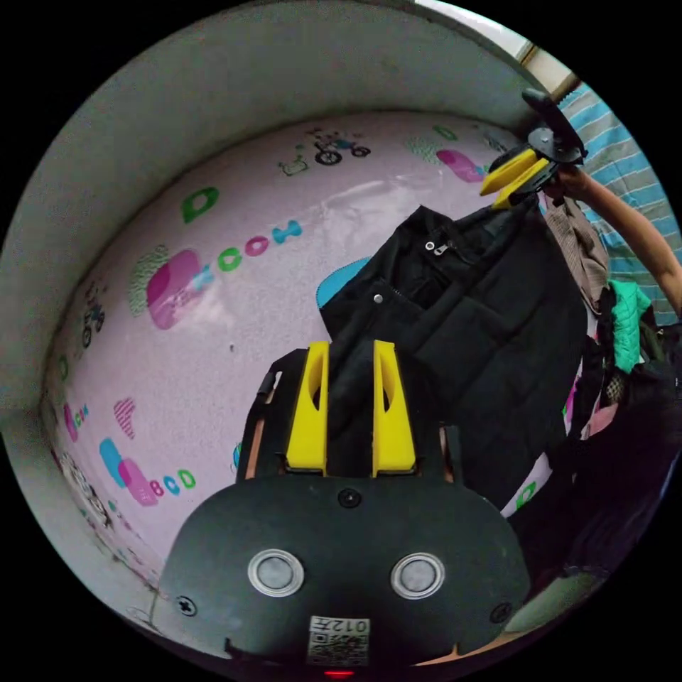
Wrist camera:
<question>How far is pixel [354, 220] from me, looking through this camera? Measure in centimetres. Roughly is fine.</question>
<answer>About 23 centimetres</answer>
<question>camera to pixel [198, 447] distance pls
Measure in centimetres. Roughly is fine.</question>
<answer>About 20 centimetres</answer>
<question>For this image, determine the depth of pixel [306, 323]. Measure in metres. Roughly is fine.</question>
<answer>About 0.22 metres</answer>
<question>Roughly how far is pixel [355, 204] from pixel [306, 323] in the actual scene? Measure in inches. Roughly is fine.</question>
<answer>About 7 inches</answer>
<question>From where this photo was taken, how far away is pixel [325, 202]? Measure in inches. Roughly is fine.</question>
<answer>About 9 inches</answer>
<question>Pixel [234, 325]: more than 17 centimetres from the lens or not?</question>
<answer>Yes</answer>
